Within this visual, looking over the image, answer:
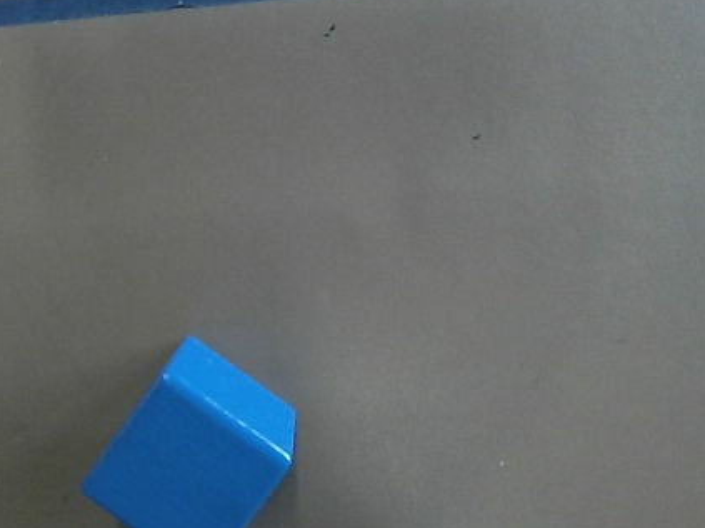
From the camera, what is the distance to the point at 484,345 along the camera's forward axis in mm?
290

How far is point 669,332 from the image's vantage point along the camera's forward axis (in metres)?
0.293

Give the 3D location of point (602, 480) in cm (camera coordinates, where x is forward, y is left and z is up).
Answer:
(30.0, -9.2, -8.0)

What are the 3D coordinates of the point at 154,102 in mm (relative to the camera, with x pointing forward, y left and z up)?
(271, 72, 58)

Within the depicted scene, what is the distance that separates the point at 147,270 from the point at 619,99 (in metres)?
0.181

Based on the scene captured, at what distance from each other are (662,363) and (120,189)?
0.208m

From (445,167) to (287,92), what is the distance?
0.063 m

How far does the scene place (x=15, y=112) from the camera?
10.60 inches

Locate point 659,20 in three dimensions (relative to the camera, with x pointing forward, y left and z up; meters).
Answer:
(0.277, -0.107, 0.086)

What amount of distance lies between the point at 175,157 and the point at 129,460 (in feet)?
0.350

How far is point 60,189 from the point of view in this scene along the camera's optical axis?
27.4cm

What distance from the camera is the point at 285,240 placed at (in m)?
0.281

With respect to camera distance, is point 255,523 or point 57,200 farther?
point 255,523

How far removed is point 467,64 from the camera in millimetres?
275

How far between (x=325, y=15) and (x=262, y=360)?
128 millimetres

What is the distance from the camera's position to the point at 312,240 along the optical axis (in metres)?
0.282

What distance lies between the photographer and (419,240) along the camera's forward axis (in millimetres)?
283

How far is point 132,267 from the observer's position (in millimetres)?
280

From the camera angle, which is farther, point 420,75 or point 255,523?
point 255,523

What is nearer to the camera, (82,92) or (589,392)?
(82,92)

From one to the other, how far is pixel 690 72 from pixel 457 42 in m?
0.083
